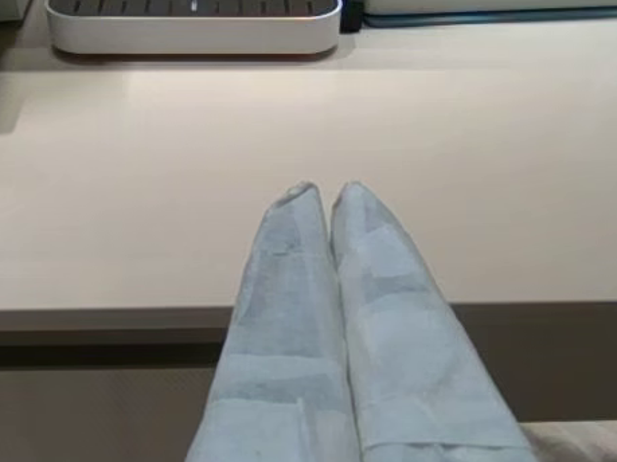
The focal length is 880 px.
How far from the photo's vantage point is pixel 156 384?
16.25 inches

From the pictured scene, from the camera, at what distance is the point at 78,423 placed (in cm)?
42.9

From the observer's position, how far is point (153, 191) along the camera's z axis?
1.496 feet

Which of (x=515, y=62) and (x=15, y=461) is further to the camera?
(x=515, y=62)

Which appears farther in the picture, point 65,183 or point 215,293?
point 65,183

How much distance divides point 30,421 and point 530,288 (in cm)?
25.1

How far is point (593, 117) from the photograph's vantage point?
0.54 meters

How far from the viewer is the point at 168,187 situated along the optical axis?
18.06 inches

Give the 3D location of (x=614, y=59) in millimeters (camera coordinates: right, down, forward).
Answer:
(199, -112, 593)

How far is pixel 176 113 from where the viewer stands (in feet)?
1.69

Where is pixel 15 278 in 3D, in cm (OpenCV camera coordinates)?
(-13.7, 2.2, 39.9)

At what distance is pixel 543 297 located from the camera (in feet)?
1.35

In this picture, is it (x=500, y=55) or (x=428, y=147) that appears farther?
(x=500, y=55)

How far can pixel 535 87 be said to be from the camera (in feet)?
1.83

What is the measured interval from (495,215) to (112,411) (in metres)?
0.22

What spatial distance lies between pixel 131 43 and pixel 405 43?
0.18m

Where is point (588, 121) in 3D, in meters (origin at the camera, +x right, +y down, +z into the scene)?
(0.163, -0.064, 0.530)

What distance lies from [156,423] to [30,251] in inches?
4.18

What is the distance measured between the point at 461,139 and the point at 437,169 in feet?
0.12

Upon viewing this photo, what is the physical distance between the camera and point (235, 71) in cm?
55.4

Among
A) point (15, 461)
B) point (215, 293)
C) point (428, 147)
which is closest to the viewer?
point (215, 293)

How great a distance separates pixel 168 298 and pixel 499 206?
181 mm

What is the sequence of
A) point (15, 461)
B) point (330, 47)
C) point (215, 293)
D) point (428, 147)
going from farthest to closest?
point (330, 47) → point (428, 147) → point (15, 461) → point (215, 293)
